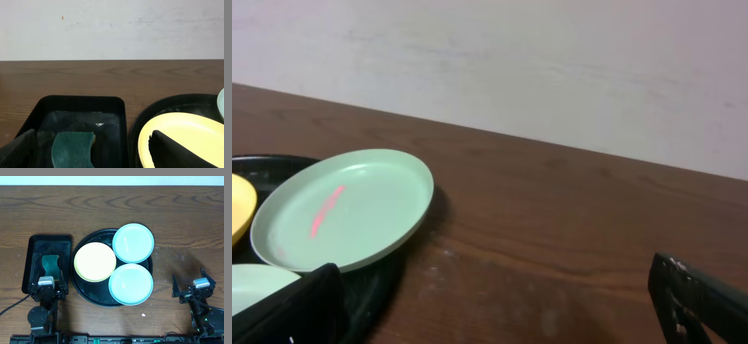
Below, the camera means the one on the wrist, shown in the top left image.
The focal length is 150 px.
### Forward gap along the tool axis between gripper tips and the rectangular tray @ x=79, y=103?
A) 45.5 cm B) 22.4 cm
B

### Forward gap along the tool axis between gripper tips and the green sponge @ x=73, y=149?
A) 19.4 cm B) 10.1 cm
B

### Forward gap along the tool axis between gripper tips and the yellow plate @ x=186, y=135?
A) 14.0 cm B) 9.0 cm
A

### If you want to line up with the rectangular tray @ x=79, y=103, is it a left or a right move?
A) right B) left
B

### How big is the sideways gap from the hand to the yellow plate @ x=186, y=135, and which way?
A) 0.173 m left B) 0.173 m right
B

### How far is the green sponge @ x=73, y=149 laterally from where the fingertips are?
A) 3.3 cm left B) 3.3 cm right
A

